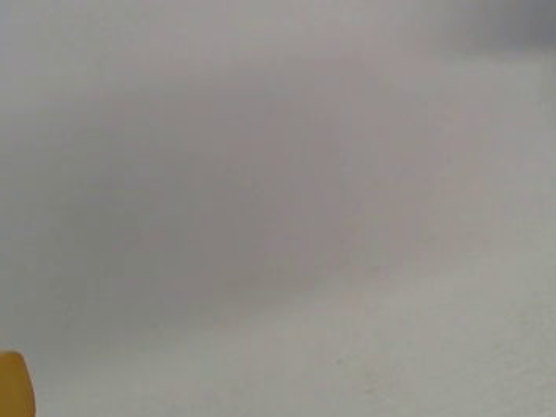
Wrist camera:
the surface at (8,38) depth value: 9.4 inches
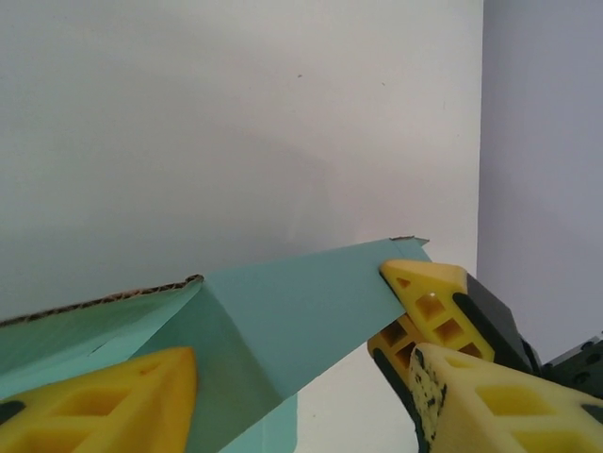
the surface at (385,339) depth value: 7.2 inches
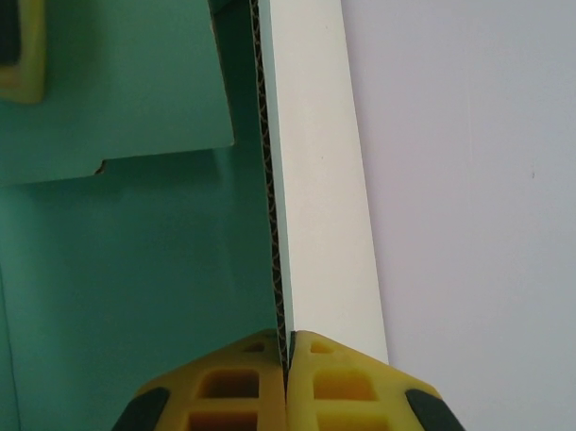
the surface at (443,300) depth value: 18.9 inches
